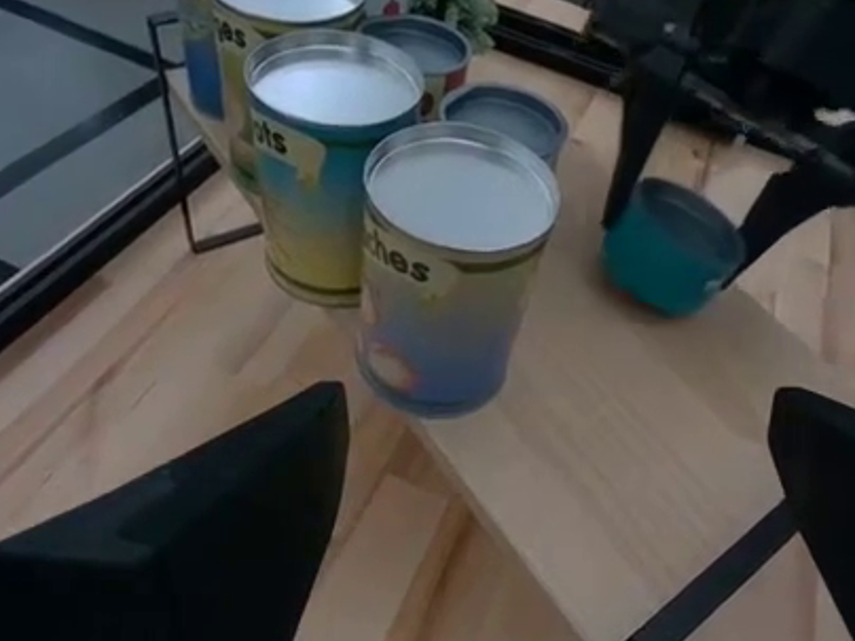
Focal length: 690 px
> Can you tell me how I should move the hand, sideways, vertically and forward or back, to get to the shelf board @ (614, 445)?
33 mm to the right, 103 mm down, 161 mm forward
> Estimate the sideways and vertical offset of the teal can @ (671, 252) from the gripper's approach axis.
65 mm to the right, 33 mm down
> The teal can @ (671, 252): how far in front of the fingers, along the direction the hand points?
Approx. 219 mm
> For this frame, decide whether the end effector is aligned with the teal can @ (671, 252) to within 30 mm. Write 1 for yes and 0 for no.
0
